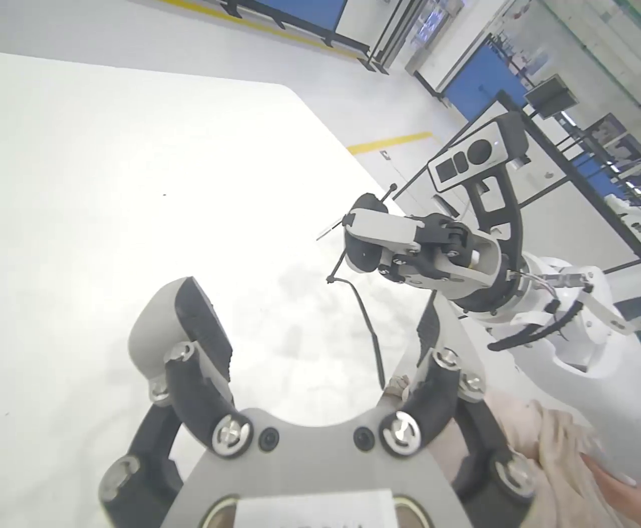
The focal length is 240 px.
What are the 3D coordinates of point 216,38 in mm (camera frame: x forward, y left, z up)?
(1420, 649, 1562)

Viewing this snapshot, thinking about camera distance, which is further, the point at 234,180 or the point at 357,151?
the point at 357,151

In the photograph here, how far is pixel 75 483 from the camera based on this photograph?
0.472ft

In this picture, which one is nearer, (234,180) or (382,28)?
(234,180)

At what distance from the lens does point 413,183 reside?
37.29 inches

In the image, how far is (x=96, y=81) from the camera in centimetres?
28.3

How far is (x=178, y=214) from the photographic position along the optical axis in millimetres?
264

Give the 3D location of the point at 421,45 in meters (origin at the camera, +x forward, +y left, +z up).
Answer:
(2.961, -1.403, 3.165)

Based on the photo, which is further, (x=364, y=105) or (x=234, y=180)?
(x=364, y=105)

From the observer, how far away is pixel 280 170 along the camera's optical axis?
38.1 centimetres

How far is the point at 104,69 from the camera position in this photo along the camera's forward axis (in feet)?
0.976

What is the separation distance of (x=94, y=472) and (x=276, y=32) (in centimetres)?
277.8

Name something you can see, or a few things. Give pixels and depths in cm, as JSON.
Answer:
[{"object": "desk", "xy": [124, 174], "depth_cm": 25.4}, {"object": "eyeglasses", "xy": [369, 327], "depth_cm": 31.9}]

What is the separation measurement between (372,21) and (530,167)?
2901 millimetres

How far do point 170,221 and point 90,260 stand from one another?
0.081 metres

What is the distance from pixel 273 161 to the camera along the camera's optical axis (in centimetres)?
38.1

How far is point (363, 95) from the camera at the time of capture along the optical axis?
6.972ft

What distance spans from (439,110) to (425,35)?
92.2cm
